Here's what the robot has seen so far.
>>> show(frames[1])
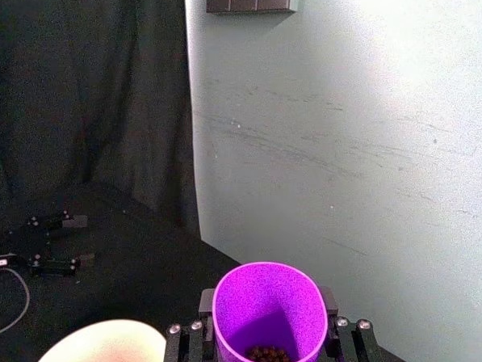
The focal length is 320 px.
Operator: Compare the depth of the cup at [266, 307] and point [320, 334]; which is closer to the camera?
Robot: point [320, 334]
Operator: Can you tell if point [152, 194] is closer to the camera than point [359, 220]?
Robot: Nope
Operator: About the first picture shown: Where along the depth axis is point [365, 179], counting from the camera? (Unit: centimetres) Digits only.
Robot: 70.8
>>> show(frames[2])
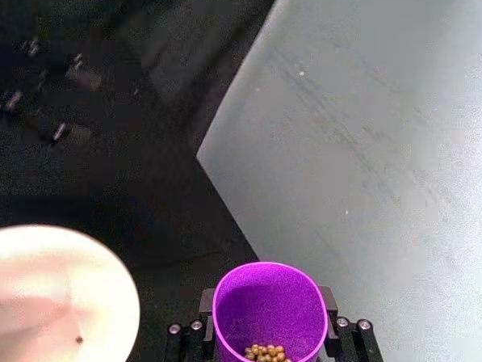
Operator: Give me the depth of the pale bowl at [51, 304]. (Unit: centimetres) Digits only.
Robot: 26.7
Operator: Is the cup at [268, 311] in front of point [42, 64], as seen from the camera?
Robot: Yep
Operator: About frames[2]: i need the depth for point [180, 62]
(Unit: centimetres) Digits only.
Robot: 84.7
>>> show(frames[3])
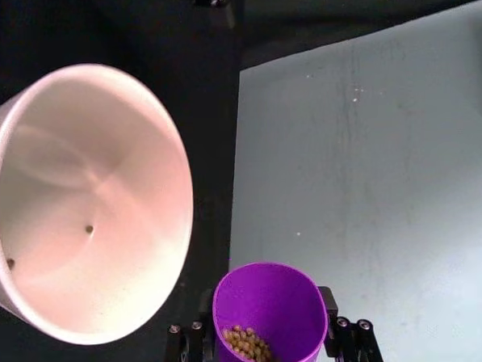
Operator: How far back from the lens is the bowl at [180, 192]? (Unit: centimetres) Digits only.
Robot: 22.2
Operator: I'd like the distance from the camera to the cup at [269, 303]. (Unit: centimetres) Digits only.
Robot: 16.3
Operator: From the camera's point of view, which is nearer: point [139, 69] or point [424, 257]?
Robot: point [139, 69]
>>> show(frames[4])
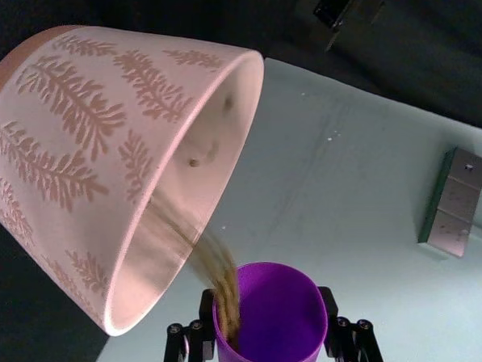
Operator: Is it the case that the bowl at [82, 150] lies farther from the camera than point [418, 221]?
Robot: Nope
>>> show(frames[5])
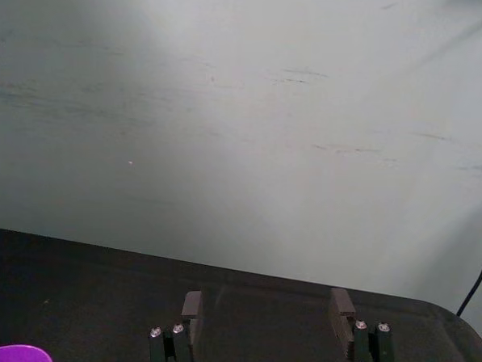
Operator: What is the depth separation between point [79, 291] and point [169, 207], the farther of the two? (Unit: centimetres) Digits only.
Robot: 37.9
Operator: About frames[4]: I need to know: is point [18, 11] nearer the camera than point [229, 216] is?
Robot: Yep
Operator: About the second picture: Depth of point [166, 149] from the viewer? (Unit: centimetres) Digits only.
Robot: 55.0
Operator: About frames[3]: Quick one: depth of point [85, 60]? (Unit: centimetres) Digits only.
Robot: 25.4
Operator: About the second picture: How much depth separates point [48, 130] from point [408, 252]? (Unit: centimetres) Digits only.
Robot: 30.7
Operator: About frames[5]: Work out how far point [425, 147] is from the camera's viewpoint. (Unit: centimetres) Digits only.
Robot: 65.5
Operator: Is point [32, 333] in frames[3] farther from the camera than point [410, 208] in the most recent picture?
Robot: Nope
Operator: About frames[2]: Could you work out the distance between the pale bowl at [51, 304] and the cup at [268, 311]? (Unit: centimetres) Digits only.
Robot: 20.7
